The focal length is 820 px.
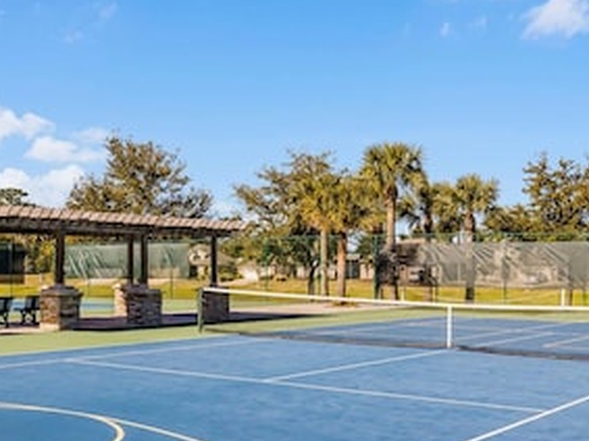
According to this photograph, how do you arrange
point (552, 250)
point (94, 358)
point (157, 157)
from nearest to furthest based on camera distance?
1. point (94, 358)
2. point (552, 250)
3. point (157, 157)

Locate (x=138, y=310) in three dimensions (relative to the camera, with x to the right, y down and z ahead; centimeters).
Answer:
(-511, 297, 2646)

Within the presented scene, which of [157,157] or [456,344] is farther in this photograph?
[157,157]

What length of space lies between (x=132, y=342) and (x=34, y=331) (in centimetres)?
431

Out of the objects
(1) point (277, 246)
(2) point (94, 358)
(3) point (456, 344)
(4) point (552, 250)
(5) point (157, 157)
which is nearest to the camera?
(2) point (94, 358)

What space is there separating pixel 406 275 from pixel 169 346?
21.2 meters

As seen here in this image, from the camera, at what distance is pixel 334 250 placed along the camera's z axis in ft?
154

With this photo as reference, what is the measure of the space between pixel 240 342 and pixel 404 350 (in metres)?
4.57

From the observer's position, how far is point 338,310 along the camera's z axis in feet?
118

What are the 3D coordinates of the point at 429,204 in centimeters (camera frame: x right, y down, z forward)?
(946, -103, 5836)

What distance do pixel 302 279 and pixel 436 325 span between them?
2422cm

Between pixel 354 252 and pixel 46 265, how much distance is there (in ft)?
79.9

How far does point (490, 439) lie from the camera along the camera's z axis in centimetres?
972

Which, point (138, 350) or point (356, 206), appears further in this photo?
point (356, 206)

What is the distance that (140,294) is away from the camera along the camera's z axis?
26615mm

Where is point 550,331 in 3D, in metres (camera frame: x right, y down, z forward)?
(8.07, 3.55, 26.18)

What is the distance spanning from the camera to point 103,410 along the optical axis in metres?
11.3

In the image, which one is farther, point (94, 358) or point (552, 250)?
point (552, 250)

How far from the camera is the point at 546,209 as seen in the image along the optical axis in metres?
66.0

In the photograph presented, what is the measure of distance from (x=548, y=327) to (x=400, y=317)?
6.48 metres

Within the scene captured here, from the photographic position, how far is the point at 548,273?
118 feet

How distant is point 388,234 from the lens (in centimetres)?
4177

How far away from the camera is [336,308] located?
3755cm
